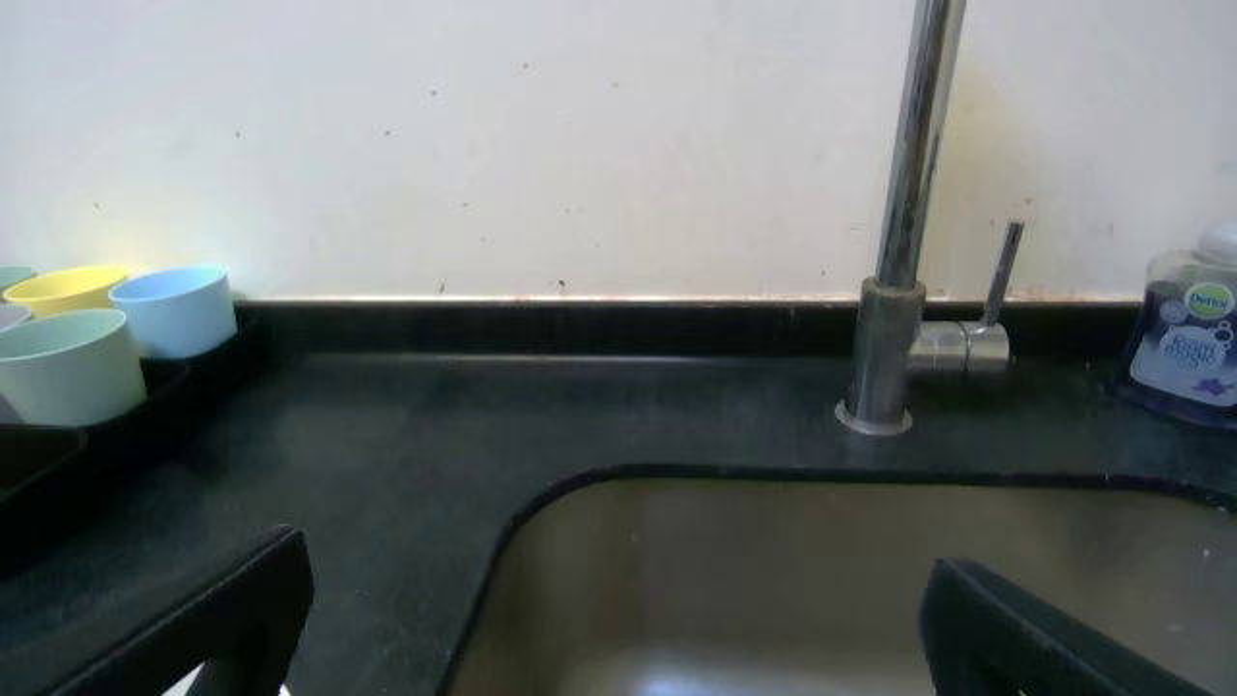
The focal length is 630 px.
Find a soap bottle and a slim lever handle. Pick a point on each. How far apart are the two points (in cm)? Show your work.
Soap bottle: pixel (1189, 333), depth ≈ 35.7 cm
Slim lever handle: pixel (1002, 271), depth ≈ 35.1 cm
Offset across the image ≈ 11.7 cm
Depth offset = 35.7 - 35.1 = 0.6 cm
Distance = √(offset across the image² + depth offset²) = √(11.7² + 0.6²) = 11.7 cm
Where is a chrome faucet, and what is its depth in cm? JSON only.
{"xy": [909, 194], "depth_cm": 33.4}
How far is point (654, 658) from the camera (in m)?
0.367
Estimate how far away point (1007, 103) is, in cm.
39.1
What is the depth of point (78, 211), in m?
0.472
